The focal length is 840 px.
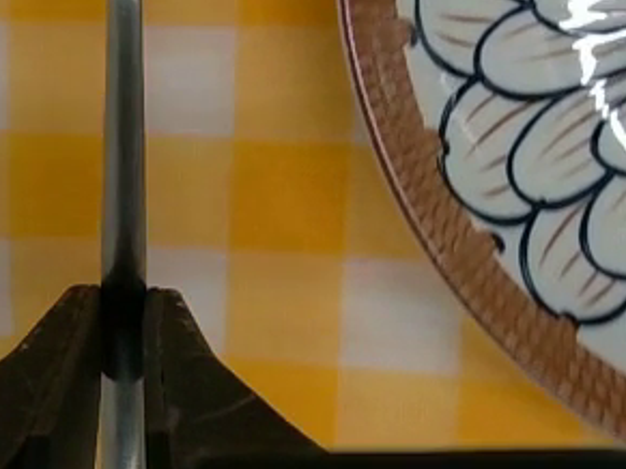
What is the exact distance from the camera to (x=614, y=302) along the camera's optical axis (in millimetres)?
174

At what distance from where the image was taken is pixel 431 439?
0.20 meters

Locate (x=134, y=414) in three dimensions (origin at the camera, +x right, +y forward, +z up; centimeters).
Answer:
(-3.0, 13.7, -3.0)

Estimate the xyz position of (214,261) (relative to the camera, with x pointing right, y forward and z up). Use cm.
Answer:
(-2.3, 19.4, -0.6)

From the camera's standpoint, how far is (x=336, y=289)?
0.19 metres

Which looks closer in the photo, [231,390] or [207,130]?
[231,390]

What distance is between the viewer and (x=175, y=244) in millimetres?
193

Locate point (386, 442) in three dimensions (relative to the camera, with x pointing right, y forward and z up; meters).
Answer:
(0.016, 0.197, -0.047)

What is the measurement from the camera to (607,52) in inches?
7.01

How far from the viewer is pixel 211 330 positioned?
0.20m

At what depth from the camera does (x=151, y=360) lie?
104 millimetres

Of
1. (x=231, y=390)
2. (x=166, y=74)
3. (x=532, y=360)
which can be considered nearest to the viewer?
(x=231, y=390)

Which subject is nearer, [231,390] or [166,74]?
[231,390]

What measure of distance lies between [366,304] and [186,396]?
4.13 inches

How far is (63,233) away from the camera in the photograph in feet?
0.63

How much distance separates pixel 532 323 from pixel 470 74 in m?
0.05

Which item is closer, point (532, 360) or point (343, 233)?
point (532, 360)

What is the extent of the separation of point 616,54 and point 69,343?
12.6cm

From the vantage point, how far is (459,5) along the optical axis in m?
0.17

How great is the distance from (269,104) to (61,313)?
0.08 metres

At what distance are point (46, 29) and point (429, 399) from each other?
12.0 cm

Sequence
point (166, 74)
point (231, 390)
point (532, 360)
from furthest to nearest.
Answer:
point (166, 74) > point (532, 360) > point (231, 390)

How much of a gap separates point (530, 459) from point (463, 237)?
12.8 cm
